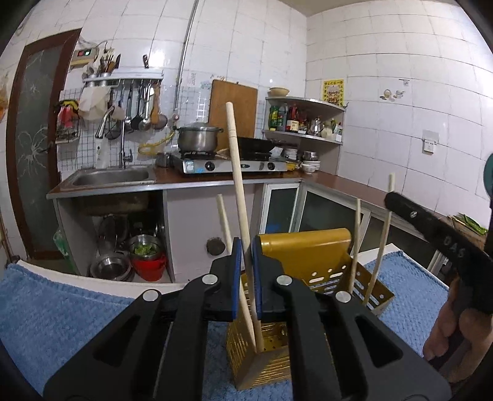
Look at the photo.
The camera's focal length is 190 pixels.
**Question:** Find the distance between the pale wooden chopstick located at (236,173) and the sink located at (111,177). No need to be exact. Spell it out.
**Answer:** one hundred five centimetres

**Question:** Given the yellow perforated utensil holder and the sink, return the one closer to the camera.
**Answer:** the yellow perforated utensil holder

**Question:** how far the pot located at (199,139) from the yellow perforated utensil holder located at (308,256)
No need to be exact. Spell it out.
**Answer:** one hundred centimetres

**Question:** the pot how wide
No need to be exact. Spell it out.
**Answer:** twenty-three centimetres

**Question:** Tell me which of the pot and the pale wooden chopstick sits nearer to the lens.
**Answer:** the pale wooden chopstick

